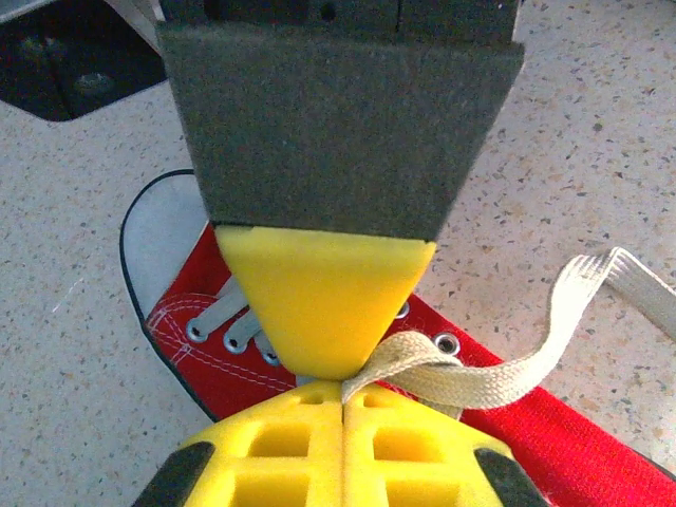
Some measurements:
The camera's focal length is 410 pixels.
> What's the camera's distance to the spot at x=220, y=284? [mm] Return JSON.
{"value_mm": 159}
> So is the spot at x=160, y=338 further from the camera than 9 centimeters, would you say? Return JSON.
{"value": true}
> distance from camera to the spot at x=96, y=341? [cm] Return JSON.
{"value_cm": 21.5}
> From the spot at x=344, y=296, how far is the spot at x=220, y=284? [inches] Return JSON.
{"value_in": 4.0}
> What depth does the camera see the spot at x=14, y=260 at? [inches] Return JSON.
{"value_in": 10.1}
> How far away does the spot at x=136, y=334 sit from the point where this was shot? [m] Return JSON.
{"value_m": 0.208}
